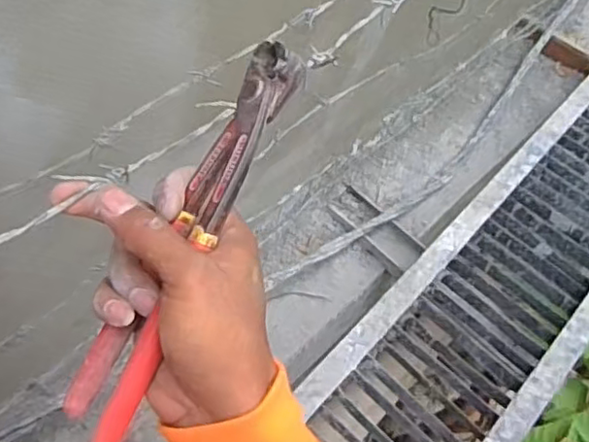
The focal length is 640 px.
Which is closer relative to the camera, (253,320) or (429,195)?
(253,320)

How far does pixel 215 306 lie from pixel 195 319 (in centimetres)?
1.1

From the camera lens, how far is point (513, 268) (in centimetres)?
107.0

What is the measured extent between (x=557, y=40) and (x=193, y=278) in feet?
4.800

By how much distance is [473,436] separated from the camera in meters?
0.893

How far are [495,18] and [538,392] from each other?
77.4 centimetres

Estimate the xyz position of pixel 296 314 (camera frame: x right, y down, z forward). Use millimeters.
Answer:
(1, 164, 1131)

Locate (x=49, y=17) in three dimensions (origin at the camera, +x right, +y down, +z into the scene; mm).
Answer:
(-184, -152, 466)

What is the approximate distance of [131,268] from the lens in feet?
1.049

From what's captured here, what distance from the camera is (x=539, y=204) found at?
1.145m

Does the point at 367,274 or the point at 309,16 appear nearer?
the point at 309,16

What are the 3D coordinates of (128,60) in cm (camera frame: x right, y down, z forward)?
(-15.0, -14.4, 56.7)

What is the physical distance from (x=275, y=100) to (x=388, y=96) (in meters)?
0.893

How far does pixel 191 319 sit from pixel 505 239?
0.899 meters

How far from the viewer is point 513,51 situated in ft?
4.923

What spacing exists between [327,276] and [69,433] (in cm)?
51.8

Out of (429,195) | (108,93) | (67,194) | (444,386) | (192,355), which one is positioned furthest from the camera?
(429,195)

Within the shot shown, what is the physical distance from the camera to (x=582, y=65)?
151.8cm

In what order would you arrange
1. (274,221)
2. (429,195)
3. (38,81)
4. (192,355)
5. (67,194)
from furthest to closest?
1. (429,195)
2. (274,221)
3. (38,81)
4. (67,194)
5. (192,355)

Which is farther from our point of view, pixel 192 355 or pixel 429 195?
pixel 429 195

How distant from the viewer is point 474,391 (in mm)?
933

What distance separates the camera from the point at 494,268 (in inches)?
41.88

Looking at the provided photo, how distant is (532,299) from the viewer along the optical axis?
1.040 metres
